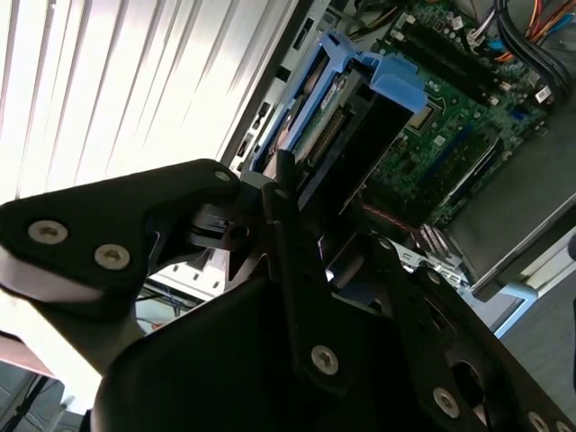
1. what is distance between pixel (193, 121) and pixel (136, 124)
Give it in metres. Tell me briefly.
Between pixel (193, 121) and pixel (136, 124), the distance is 0.083 metres.
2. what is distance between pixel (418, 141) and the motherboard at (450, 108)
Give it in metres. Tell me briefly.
Between pixel (418, 141) and the motherboard at (450, 108), the distance is 0.057 metres.
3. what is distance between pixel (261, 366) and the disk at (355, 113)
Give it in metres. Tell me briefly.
Between pixel (261, 366) and the disk at (355, 113), the distance is 0.095 metres.
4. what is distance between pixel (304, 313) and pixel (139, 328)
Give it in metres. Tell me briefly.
Between pixel (304, 313) and pixel (139, 328), the distance is 0.034 metres.
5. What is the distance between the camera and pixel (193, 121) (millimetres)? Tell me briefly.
Relative to the camera, pixel (193, 121) sits at a depth of 506 millimetres.
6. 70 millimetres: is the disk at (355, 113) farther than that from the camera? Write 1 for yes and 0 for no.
1
